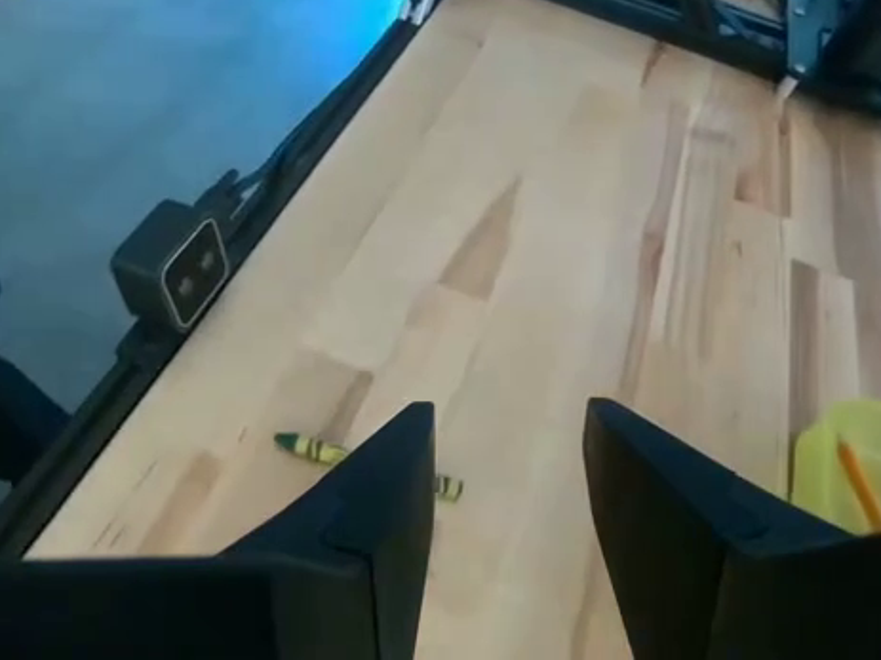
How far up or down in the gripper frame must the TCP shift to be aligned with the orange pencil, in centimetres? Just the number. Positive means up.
-14.2
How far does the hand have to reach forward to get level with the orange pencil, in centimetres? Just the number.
17.7
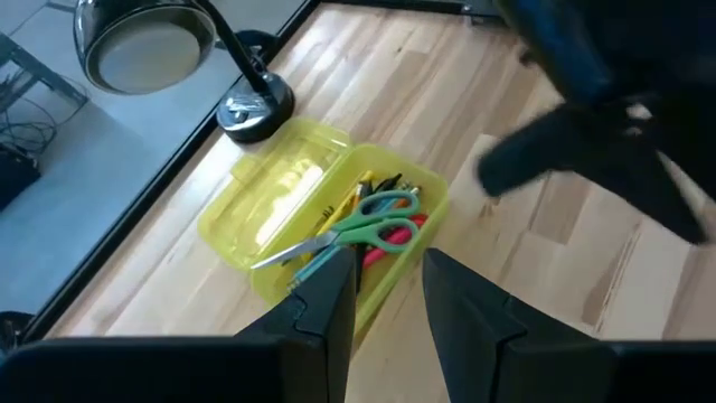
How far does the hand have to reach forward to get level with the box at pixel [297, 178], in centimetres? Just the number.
39.0
